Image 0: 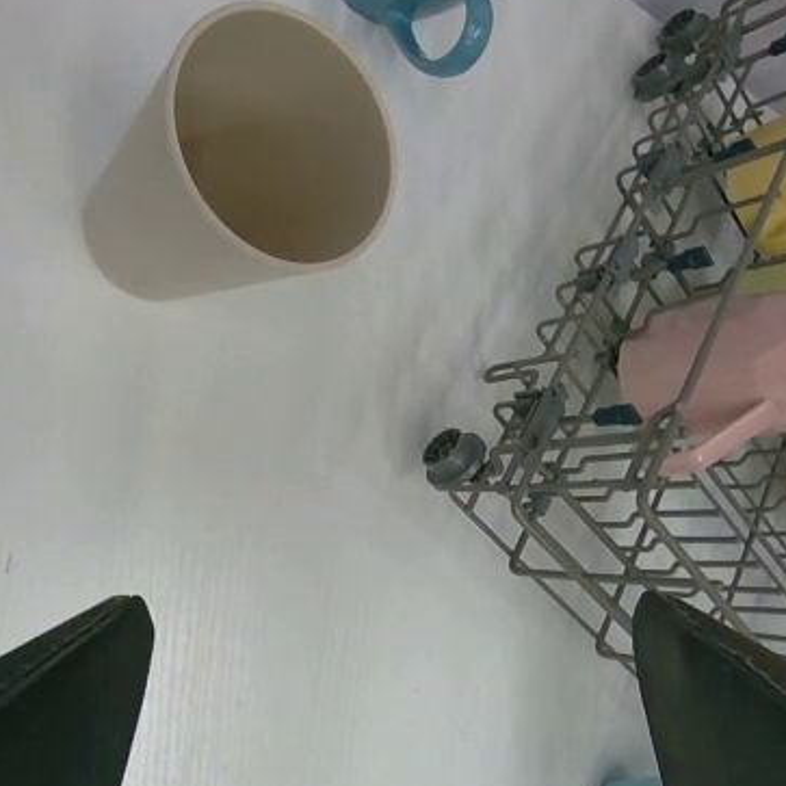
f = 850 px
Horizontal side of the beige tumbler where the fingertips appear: right
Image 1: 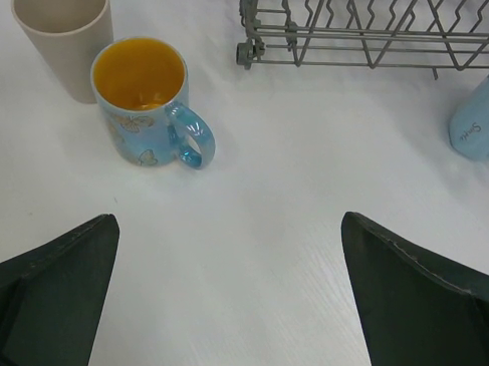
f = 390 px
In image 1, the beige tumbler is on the left.
